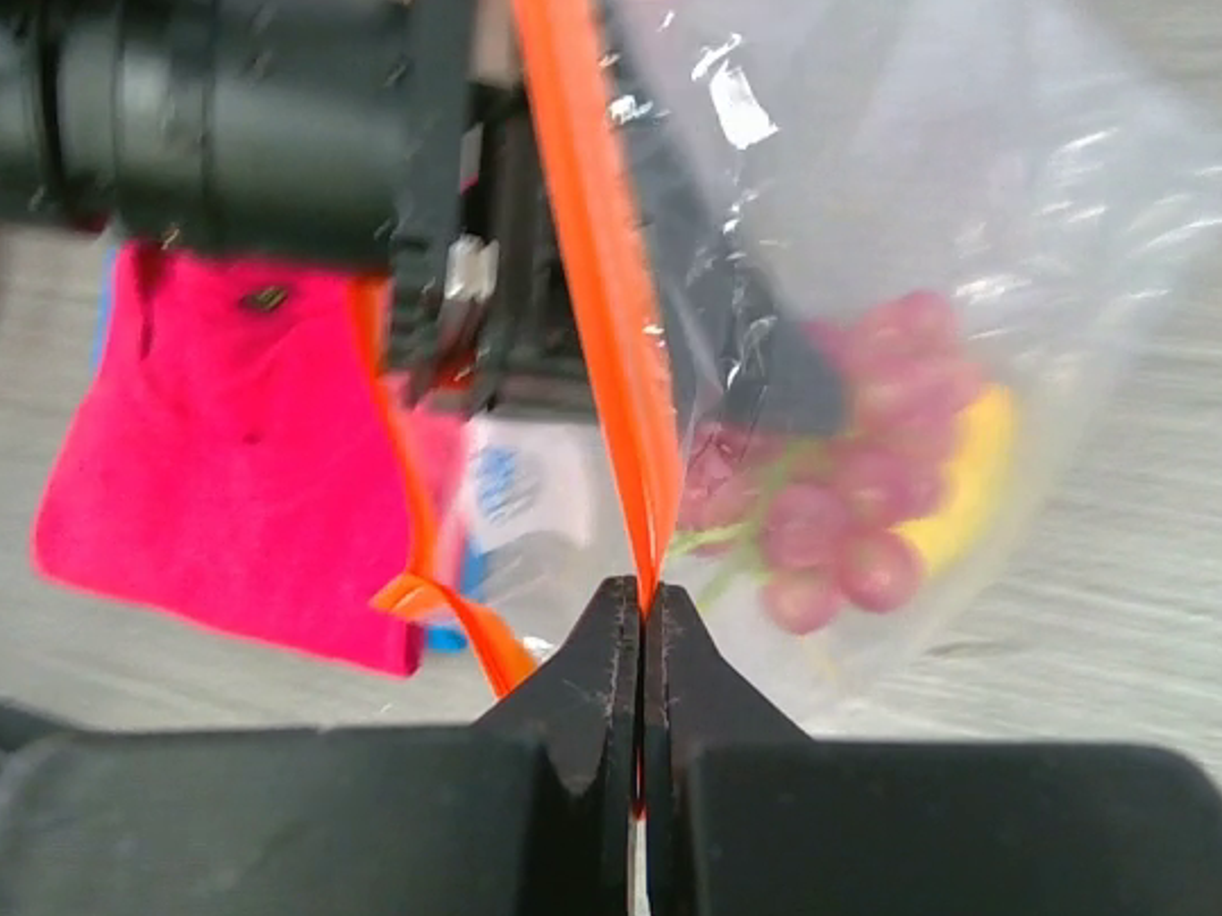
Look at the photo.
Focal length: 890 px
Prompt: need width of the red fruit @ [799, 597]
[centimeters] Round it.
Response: The red fruit @ [799, 597]: about 3 centimeters.

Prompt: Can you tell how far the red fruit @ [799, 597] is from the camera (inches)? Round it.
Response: It's about 15 inches away.

